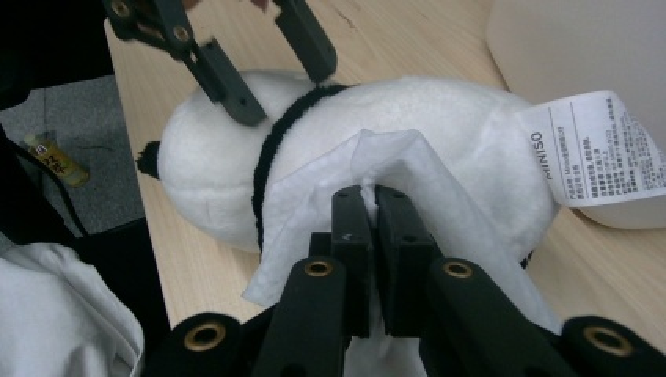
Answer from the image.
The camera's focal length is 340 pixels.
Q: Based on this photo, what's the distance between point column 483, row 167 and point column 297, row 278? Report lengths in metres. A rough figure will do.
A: roughly 0.10m
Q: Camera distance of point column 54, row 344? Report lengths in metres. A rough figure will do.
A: The camera is 0.28m from point column 54, row 344.
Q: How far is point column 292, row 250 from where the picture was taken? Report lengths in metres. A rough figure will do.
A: The camera is 0.10m from point column 292, row 250.
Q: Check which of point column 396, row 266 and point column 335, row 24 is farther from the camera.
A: That would be point column 335, row 24.
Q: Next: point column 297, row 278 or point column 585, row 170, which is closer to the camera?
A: Point column 297, row 278, by the look of it.
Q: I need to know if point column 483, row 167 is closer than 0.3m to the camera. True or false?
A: true
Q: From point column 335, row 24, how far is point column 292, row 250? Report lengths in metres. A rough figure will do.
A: The distance is about 0.37m.
